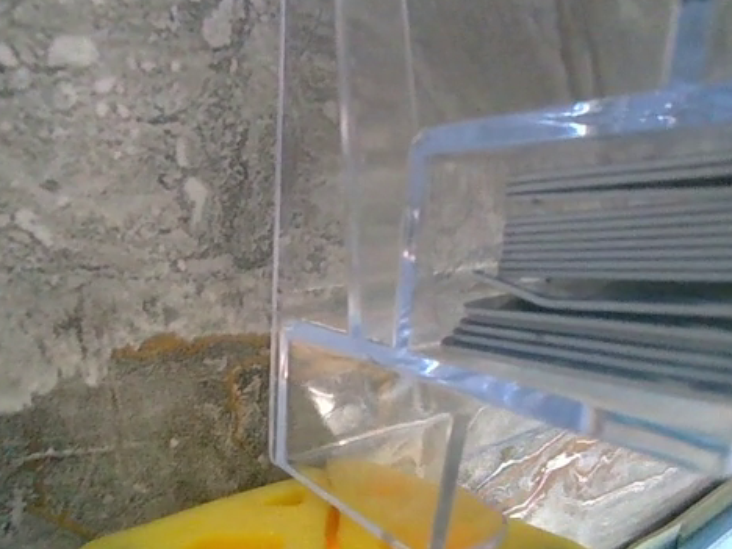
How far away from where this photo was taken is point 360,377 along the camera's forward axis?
0.09 m

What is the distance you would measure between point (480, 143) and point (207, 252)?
1.70 inches

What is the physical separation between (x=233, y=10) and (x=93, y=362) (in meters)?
0.04

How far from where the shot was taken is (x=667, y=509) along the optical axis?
17.0 cm

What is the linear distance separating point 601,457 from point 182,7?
0.413 ft

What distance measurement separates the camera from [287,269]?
0.08m

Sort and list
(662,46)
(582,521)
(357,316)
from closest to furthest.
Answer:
(357,316) → (662,46) → (582,521)

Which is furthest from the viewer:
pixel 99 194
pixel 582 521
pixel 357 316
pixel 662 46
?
pixel 582 521

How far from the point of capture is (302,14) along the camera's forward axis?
7.0 cm

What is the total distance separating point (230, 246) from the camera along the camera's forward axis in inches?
2.84

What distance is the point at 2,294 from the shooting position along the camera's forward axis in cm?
5.8

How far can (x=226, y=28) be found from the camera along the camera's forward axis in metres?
0.07

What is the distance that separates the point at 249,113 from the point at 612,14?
0.07 metres

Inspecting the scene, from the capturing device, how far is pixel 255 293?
2.98 inches

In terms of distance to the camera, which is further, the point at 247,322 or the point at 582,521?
the point at 582,521

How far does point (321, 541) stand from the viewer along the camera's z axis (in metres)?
0.07

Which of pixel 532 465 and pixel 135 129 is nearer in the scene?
pixel 135 129

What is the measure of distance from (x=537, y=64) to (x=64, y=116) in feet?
0.23

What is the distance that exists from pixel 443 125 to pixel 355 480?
5.0 centimetres

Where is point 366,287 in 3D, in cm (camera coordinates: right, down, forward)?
(0.0, 0.2, 8.6)

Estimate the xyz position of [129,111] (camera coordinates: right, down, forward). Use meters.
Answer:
(-0.024, -0.017, 0.061)

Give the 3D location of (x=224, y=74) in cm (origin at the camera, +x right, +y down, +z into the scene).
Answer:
(-1.6, -2.2, 6.6)

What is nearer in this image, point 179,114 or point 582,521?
point 179,114
